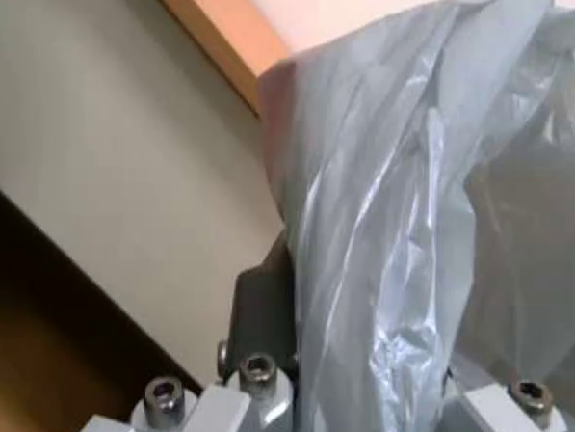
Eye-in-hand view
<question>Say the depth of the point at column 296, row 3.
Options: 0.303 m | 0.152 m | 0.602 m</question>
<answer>0.602 m</answer>
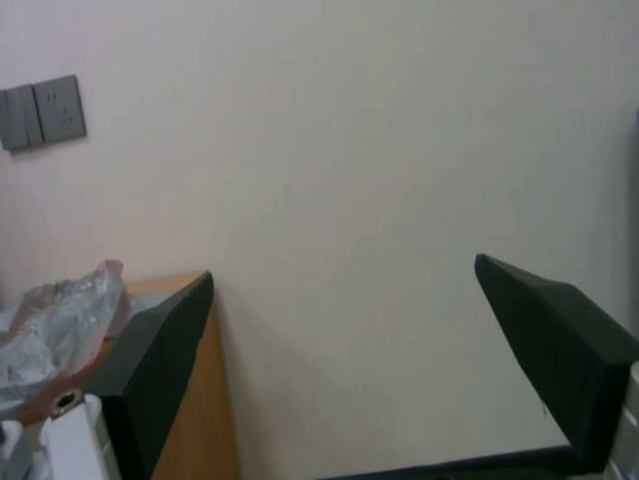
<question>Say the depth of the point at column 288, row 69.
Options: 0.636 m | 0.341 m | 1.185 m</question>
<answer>0.636 m</answer>
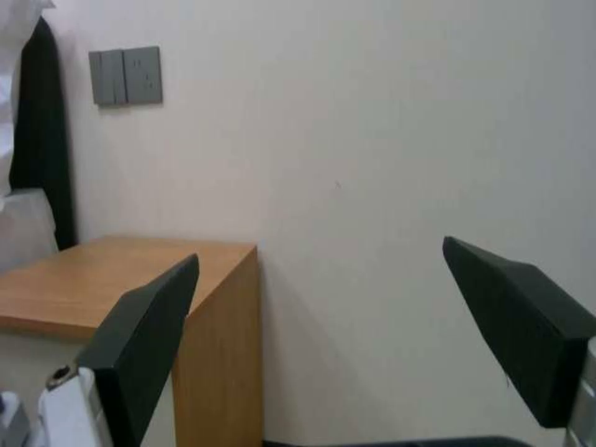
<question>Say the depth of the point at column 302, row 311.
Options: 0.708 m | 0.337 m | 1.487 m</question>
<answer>0.708 m</answer>
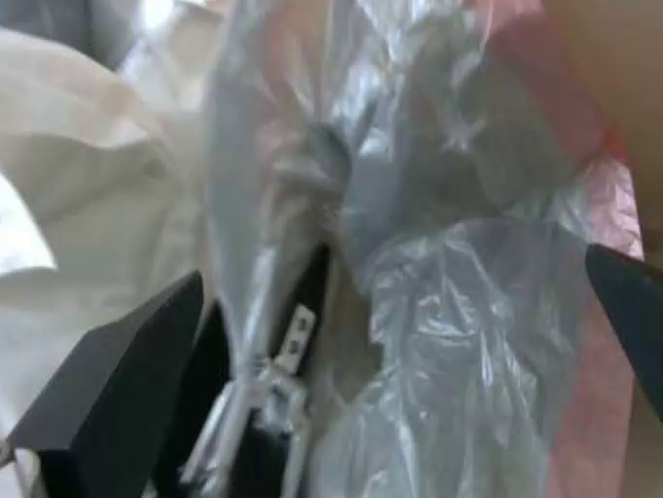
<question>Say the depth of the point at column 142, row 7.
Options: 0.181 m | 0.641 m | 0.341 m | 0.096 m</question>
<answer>0.641 m</answer>
